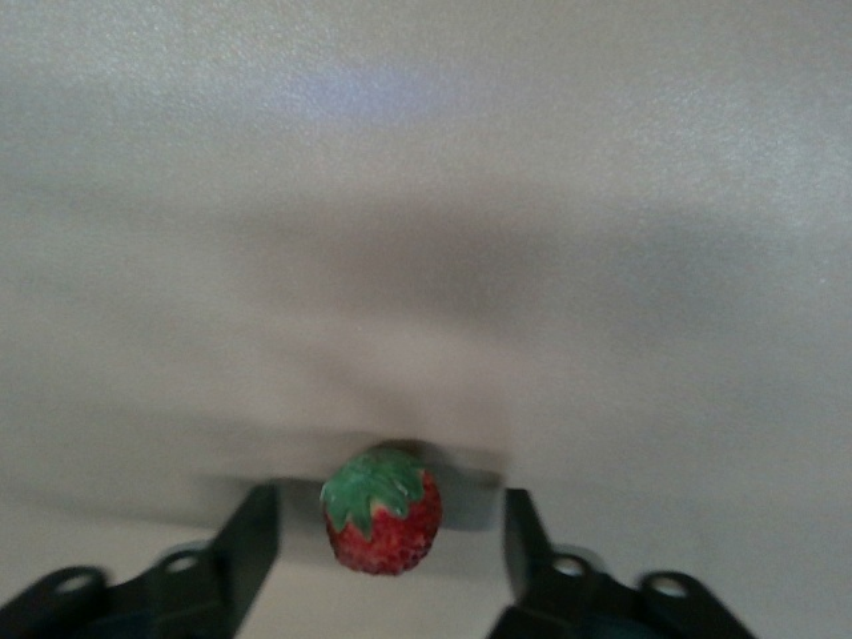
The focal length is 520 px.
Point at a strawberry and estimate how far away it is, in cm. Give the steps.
Pixel: (380, 499)
Edges: (366, 452), (399, 572)
Apparent size = sqrt((399 - 366)**2 + (572 - 452)**2) = 124 px
Physical size ~ 3.2 cm
Depth = focal length * physical size / apparent size = 520 * 3.2 / 124 = 13.4 cm
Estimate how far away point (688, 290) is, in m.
0.139
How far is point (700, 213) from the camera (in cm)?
13.3
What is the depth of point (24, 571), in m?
0.159
